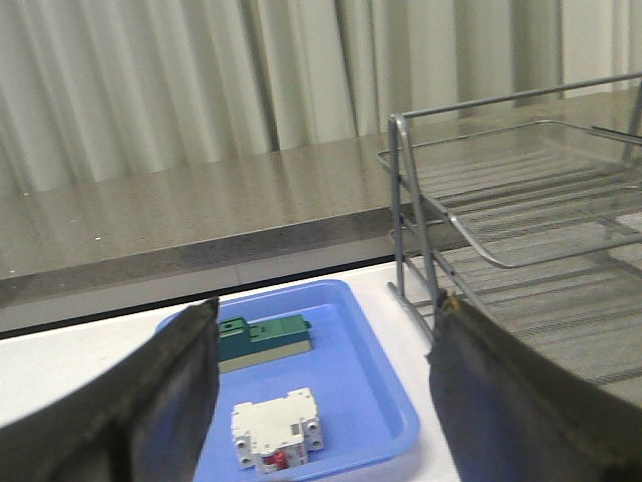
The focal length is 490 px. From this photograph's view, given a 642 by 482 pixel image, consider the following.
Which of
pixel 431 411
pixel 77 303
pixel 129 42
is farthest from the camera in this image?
pixel 129 42

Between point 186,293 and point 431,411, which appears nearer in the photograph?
point 431,411

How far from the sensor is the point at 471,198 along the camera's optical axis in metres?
0.574

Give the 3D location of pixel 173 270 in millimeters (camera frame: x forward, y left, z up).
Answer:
(747, 226, -79)

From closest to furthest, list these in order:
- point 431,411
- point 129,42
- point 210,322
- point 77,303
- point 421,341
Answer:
point 210,322
point 431,411
point 421,341
point 77,303
point 129,42

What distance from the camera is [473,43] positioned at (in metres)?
1.330

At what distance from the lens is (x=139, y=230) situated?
2.730ft

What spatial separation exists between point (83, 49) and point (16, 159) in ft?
1.072

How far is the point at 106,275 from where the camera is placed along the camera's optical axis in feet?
2.414

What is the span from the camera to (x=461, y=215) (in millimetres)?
547

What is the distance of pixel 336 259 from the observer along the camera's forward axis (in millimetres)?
781

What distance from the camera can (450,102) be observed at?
4.344 ft

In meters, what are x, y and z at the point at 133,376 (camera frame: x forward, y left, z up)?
(0.080, 0.030, -0.025)

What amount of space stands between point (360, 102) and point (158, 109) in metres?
0.515

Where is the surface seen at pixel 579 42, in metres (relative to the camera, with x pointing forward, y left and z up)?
(1.309, -0.679, 0.464)

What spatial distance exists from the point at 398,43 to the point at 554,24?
0.409 m

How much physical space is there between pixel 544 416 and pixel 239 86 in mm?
1250

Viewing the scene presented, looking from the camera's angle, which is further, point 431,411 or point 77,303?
point 77,303

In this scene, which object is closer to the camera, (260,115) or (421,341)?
(421,341)

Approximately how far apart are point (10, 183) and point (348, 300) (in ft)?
3.465

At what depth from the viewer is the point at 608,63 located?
1.329 m

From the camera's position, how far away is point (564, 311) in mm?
562

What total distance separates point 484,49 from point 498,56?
0.137 feet
